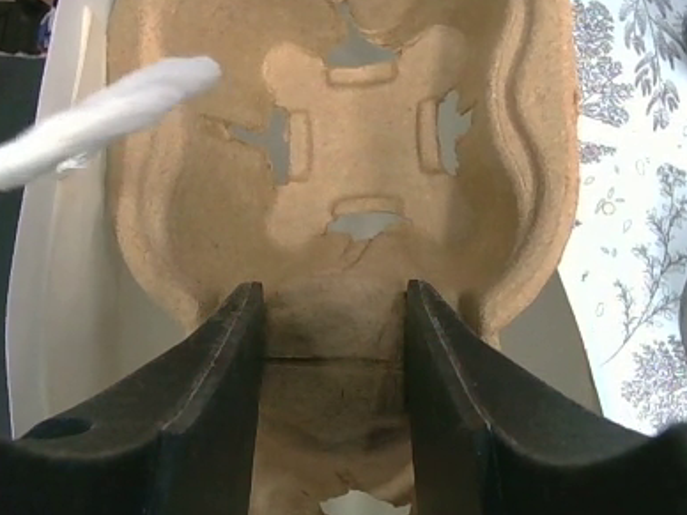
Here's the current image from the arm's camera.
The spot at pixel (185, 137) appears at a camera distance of 0.156 meters.
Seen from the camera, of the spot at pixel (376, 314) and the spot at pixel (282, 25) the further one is the spot at pixel (282, 25).
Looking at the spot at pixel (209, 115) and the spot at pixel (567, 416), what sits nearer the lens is the spot at pixel (567, 416).
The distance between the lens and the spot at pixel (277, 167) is 0.186 meters.
